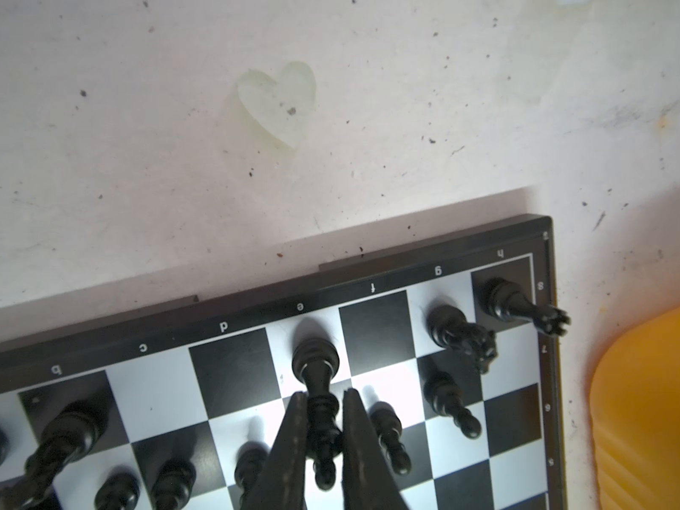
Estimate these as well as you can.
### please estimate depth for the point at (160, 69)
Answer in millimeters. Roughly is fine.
Depth: 111 millimeters.

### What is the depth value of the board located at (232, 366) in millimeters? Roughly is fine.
The board located at (232, 366) sits about 120 millimeters away.

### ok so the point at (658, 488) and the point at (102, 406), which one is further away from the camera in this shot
The point at (658, 488) is the more distant one.

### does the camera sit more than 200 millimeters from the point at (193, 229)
No

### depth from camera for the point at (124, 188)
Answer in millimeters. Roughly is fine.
Close to 115 millimeters.

